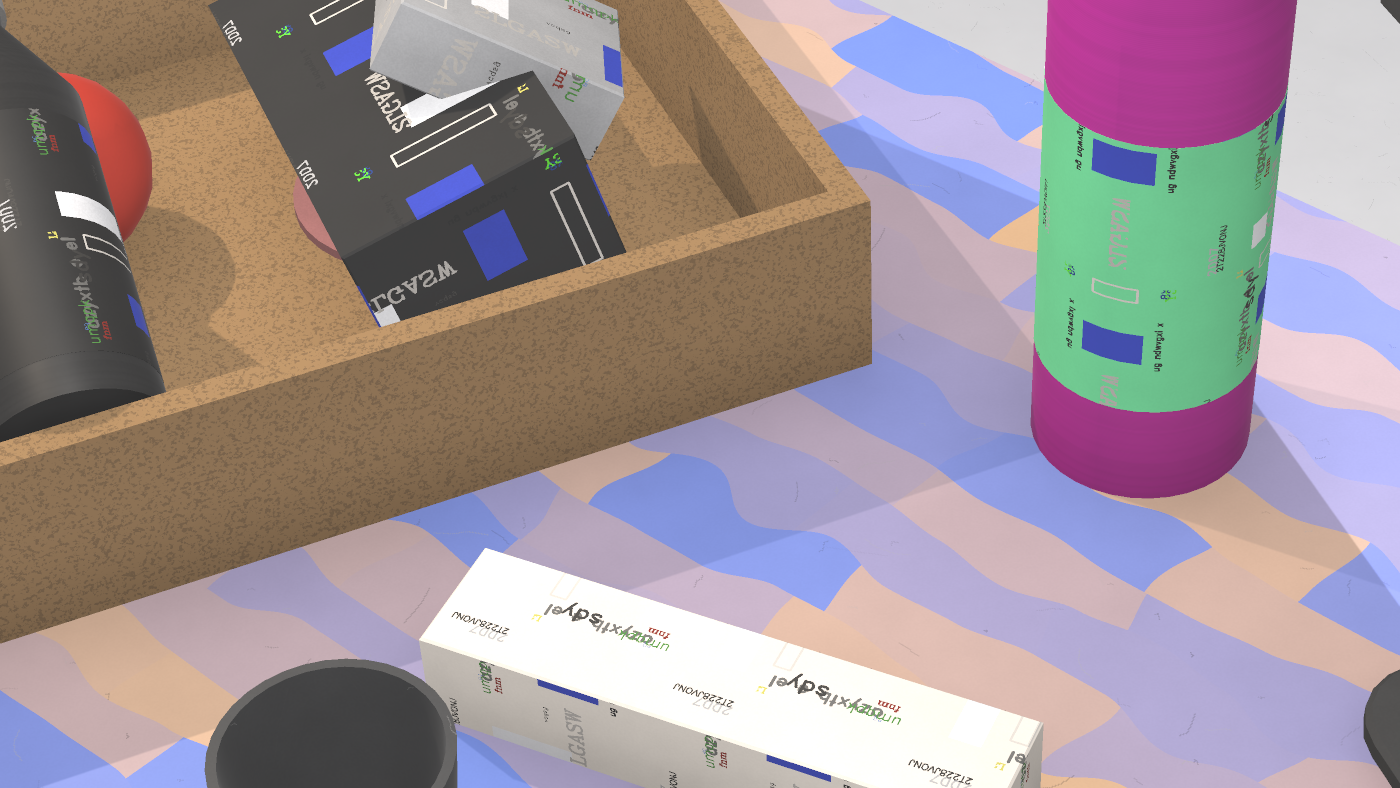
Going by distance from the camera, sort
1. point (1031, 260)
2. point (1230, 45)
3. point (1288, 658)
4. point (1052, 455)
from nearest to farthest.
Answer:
point (1230, 45)
point (1288, 658)
point (1052, 455)
point (1031, 260)

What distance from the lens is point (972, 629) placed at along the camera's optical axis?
3.134ft

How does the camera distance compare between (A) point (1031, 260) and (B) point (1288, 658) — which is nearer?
(B) point (1288, 658)

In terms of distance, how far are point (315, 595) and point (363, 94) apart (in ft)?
0.635

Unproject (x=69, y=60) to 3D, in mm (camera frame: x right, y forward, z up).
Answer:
(-255, 1184, 135)

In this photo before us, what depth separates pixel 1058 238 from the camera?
3.099ft

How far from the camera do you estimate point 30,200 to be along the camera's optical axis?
97.3 cm

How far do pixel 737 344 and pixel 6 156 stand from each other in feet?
0.841

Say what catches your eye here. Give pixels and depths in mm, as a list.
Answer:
- box [418,162]: 1028 mm

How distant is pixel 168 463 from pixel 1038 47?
61.22 inches

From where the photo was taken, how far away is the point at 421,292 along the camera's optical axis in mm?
1030

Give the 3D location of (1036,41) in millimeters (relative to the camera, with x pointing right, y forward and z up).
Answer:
(277, 2413, 291)

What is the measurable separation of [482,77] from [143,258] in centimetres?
16.3

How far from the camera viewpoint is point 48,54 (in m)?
1.178

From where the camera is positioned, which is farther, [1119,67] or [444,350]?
[444,350]

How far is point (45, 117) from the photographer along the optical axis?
99.8 cm

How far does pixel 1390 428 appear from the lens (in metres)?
1.016

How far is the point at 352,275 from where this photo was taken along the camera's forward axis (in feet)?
3.324
